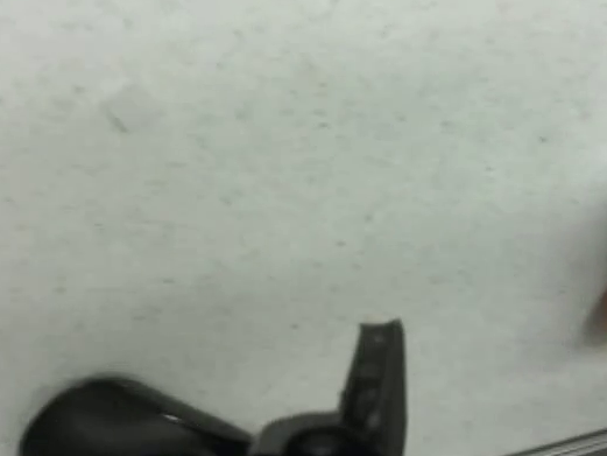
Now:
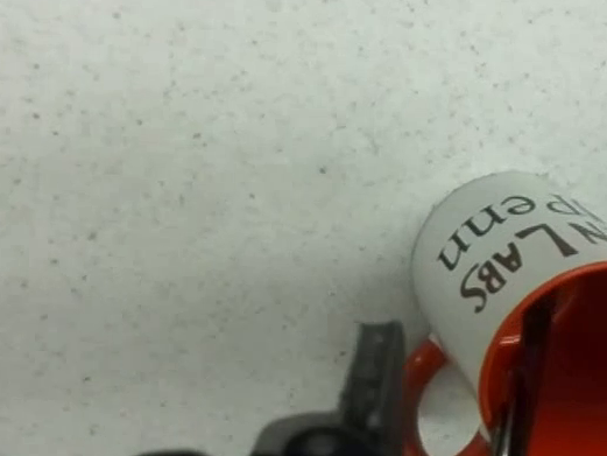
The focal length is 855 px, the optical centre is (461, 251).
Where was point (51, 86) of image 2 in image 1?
[336, 99]
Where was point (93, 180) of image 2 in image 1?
[368, 171]
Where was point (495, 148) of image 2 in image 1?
out of view
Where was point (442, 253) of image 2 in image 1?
out of view
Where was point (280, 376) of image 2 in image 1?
[514, 316]
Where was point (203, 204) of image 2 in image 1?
[452, 180]
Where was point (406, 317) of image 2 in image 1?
out of view
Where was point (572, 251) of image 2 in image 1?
out of view
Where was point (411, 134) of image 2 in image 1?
out of view
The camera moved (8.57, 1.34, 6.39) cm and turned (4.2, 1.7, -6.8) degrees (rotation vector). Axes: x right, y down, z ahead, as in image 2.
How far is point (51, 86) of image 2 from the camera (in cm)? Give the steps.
Match in image 1: (336, 99)
Lens distortion: small
With the camera's turn undone = (336, 99) rotated by (-4.2, -1.7, 6.8) degrees = (327, 147)
Shift in x = 327 - 51 = 276 px
Pixels from centre = 327 - 461 = -134 px
Depth = (focal length · move right - pixels from centre · move ahead) / shift = (855 · 8.57 - (-134) · 6.39) / 276 = (7327.35 - (-856.26)) / 276 = 8183.61 / 276 = 29.7 cm
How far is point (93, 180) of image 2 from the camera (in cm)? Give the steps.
Match in image 1: (368, 171)
Lens distortion: small
With the camera's turn undone = (368, 171) rotated by (-4.2, -1.7, 6.8) degrees = (349, 222)
Shift in x = 349 - 93 = 256 px
Pixels from centre = 349 - 461 = -112 px
Depth = (focal length · move right - pixels from centre · move ahead) / shift = (855 · 8.57 - (-112) · 6.39) / 256 = (7327.35 - (-715.68)) / 256 = 8043.03 / 256 = 31.4 cm
